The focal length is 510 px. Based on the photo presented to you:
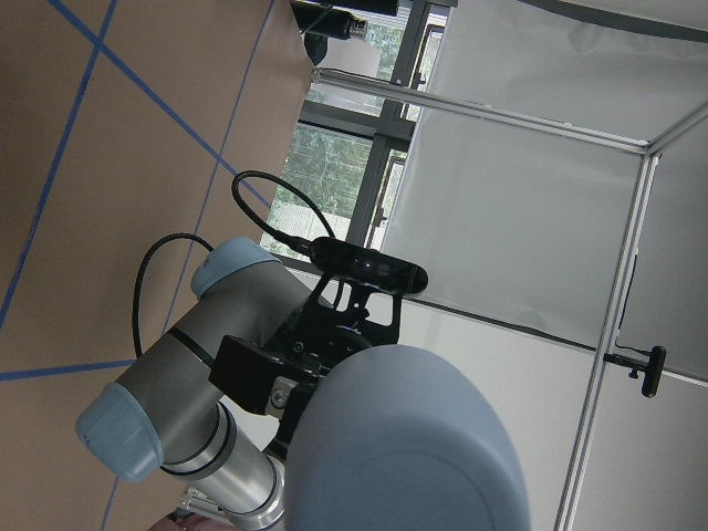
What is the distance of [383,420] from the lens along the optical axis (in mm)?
152

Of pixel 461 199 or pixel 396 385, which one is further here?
pixel 461 199

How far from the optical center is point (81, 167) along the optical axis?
2.031 ft

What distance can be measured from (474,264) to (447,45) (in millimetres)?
1192

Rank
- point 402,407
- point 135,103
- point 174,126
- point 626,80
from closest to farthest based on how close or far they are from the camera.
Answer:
point 402,407
point 135,103
point 174,126
point 626,80

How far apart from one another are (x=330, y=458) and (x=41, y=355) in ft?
2.057

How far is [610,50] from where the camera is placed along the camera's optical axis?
105.43 inches

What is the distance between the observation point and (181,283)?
97.7cm

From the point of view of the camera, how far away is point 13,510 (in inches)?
26.29

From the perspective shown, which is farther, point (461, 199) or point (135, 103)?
point (461, 199)

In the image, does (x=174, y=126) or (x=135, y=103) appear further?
(x=174, y=126)

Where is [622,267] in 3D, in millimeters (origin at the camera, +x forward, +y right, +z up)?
(1230, 643, 1)

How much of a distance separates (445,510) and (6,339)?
1.965ft

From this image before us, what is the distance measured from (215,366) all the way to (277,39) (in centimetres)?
99.4

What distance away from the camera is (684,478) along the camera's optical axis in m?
2.336

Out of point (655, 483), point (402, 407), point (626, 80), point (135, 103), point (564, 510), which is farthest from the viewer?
point (626, 80)

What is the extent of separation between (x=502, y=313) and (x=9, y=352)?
228.2 centimetres

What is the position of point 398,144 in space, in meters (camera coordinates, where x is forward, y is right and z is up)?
(2.859, 0.249, 0.687)

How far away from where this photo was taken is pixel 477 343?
2411mm

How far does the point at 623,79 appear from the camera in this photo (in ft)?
8.736

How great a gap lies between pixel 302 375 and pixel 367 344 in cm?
11.4

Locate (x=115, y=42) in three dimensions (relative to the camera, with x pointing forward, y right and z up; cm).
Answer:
(61.8, -28.8, 27.2)

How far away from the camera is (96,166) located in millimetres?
646
